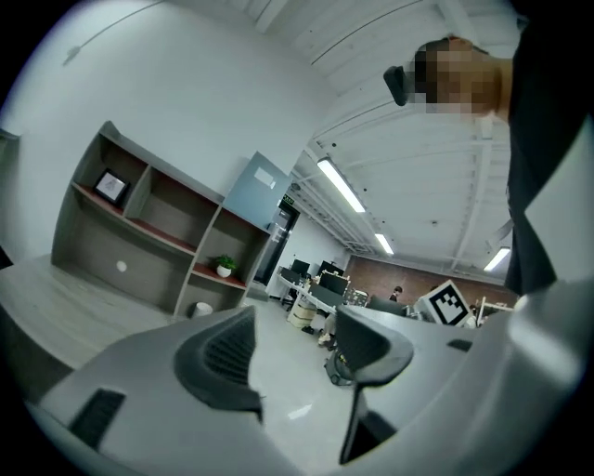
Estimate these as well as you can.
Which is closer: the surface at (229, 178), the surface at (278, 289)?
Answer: The surface at (229, 178)
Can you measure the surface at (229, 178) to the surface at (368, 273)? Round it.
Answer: 571 cm
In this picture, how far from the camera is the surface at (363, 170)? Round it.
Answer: 204 cm
